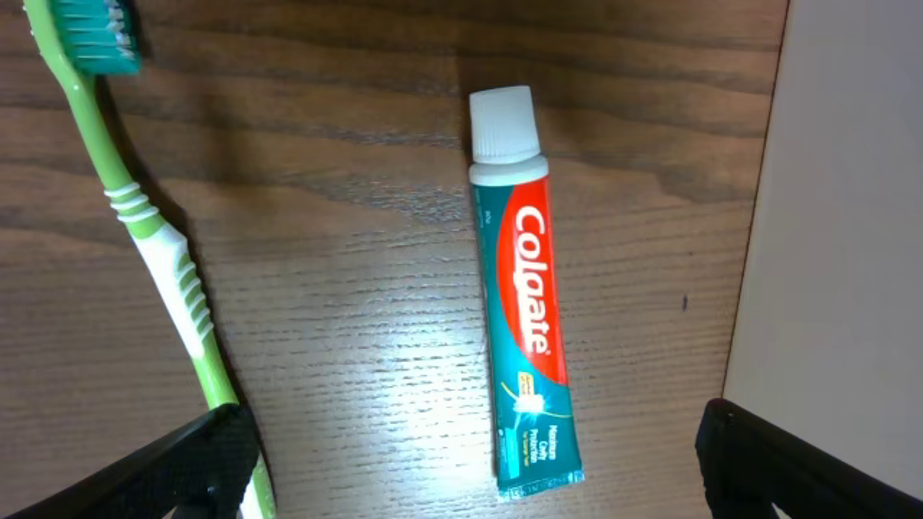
- Could you work out the full three-part move from my fingertips to the green toothpaste tube at (540, 466)? No need to be exact.
- 3 centimeters right, 7 centimeters down, 5 centimeters forward
- Test item: indicate whether the toothbrush at (81, 30) is located left or right of the gripper.
- left
- How much more must the gripper move forward for its fingers to be level with the toothbrush at (81, 30)? No need to be exact.
- 5 centimeters
